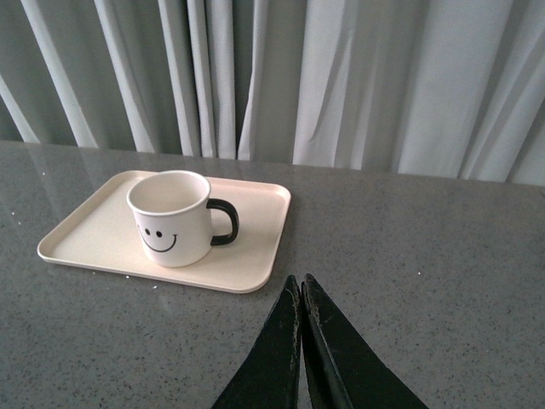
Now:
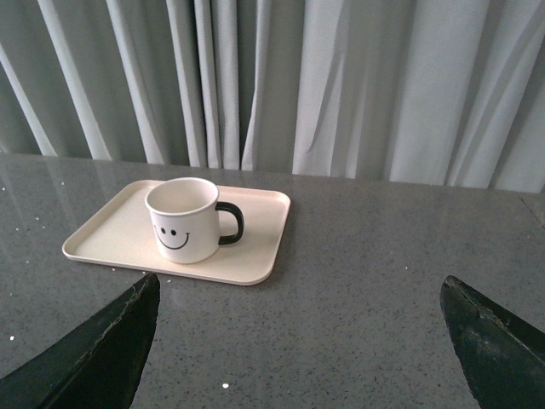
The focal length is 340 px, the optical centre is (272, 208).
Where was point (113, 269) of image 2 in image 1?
[94, 273]
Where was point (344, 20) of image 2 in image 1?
out of view
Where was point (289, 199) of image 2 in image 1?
[289, 193]
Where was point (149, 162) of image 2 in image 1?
[138, 150]
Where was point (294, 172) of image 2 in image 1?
[294, 162]
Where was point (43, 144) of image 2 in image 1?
[23, 130]
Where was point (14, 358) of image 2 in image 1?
out of view
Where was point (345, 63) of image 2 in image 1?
[353, 42]
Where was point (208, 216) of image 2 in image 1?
[198, 216]
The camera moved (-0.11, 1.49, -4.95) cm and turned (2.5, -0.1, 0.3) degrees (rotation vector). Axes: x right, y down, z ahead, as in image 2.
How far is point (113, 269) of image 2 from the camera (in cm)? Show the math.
In image 1: (94, 273)
Lens distortion: small
With the camera's turn undone = (94, 273) rotated by (-2.5, 0.1, -0.3) degrees = (93, 289)
Shift in x = 93 − 113 = -20 px
Pixels from centre = 93 − 272 = -179 px
Depth = (focal length × move right − pixels from centre × move ahead) / shift = (340 × (-0.11) − (-179) × (-4.95)) / (-20) = (-37.4 − 886.05) / (-20) = -923.45 / (-20) = 46.2 cm
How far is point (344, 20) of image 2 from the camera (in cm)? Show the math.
In image 1: out of view, so can't triangulate
Estimated depth ≈ 49.4 cm
